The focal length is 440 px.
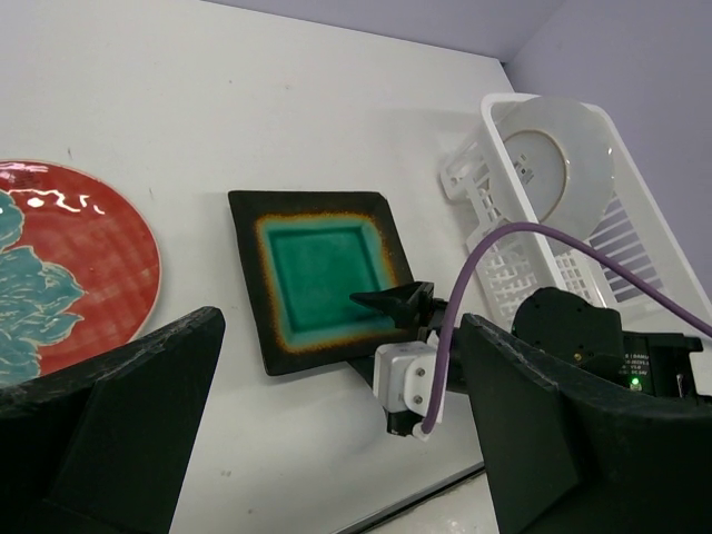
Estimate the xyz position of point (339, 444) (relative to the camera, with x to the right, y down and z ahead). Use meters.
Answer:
(-0.017, 0.181, 0.454)

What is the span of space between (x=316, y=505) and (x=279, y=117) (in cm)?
47.0

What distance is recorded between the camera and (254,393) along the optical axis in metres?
0.435

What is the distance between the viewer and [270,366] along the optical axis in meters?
0.417

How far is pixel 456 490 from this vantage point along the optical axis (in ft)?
1.605

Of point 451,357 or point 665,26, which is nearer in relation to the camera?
point 451,357

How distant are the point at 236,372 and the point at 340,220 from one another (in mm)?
215

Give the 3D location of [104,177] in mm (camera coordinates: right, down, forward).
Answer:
(-262, -97, 450)

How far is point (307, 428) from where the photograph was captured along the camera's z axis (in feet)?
1.461

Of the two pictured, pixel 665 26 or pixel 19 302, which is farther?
pixel 665 26

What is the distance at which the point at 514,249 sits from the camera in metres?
0.562

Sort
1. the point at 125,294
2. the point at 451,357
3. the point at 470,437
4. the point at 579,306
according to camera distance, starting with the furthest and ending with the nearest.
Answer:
the point at 470,437 → the point at 125,294 → the point at 451,357 → the point at 579,306

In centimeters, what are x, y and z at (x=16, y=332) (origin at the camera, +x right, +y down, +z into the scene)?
(-28.0, 5.0, 35.6)

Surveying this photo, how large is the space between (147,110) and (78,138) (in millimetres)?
84

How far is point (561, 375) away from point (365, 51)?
0.745 m

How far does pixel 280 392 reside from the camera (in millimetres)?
448

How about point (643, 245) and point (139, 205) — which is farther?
point (643, 245)

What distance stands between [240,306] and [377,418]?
0.637ft

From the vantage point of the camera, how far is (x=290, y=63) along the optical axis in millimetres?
636

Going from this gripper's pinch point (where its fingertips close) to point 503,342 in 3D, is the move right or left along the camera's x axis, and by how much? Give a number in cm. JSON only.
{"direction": "right", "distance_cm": 4.3}

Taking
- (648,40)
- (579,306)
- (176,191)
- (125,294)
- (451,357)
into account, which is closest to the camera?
(579,306)

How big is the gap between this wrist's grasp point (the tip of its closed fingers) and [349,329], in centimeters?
33.6

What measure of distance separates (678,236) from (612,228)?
0.382 ft

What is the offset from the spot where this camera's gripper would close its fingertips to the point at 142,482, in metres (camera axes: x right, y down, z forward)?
(-0.042, 0.031, -0.052)

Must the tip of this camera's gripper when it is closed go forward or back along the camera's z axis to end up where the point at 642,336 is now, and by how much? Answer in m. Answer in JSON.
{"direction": "forward", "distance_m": 0.186}

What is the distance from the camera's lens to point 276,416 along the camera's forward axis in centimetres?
43.6

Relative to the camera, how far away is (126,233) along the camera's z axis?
418 mm
